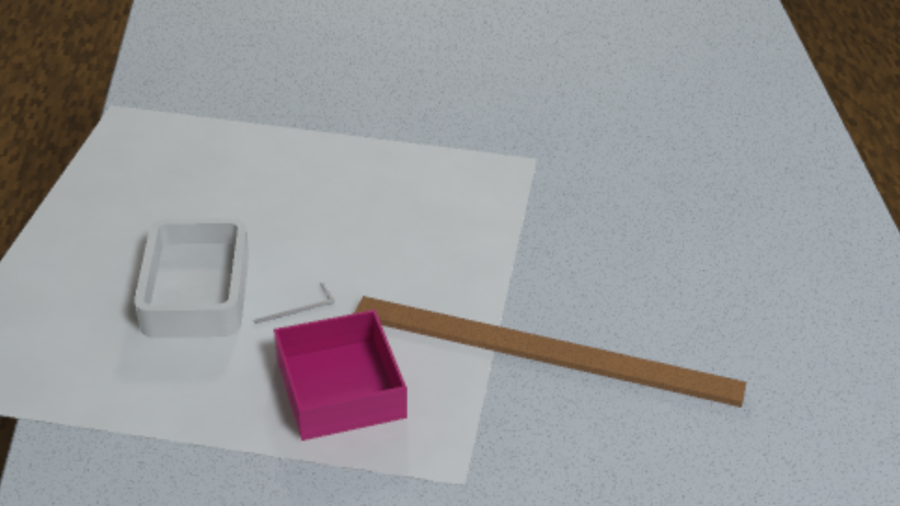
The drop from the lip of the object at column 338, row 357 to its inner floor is 3 centimeters.
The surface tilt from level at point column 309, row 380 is 0 deg.
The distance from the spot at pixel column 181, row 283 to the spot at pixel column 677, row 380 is 37 centimeters.
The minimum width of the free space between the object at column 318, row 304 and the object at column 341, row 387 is 4 centimeters.
